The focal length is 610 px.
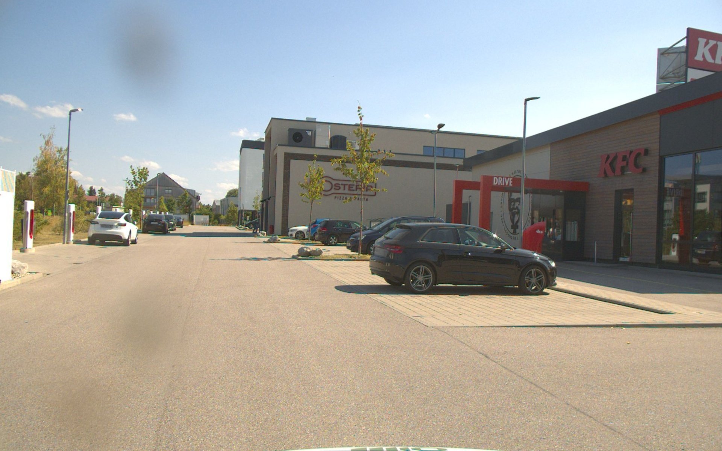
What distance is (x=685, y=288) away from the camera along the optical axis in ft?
50.8

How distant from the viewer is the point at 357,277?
1584 centimetres

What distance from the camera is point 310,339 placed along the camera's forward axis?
7.57m

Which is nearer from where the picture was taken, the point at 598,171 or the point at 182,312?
the point at 182,312

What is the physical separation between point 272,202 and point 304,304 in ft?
137

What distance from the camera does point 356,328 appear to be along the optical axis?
8363 mm

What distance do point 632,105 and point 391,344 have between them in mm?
20835

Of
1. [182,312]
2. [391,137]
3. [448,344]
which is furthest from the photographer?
[391,137]

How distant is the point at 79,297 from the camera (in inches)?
456

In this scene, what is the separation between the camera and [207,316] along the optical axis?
9.31 m

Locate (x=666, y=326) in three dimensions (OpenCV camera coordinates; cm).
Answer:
(457, 153, 929)

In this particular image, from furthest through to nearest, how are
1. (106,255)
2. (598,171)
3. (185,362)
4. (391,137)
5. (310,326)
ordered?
(391,137) > (598,171) > (106,255) > (310,326) > (185,362)

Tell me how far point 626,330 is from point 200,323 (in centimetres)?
616

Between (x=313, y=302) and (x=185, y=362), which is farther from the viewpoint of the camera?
(x=313, y=302)

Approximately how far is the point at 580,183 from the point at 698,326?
1883 centimetres

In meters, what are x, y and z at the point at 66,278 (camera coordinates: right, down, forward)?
(-7.54, 1.35, 15.22)

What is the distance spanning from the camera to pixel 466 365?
6300 millimetres

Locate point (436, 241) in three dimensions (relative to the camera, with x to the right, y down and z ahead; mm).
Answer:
(1620, 427, 14043)

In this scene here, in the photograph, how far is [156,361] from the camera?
646 cm

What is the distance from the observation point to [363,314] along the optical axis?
31.5ft

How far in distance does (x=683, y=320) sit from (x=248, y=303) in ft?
23.5

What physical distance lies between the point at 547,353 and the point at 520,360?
68 centimetres

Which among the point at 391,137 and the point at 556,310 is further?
the point at 391,137
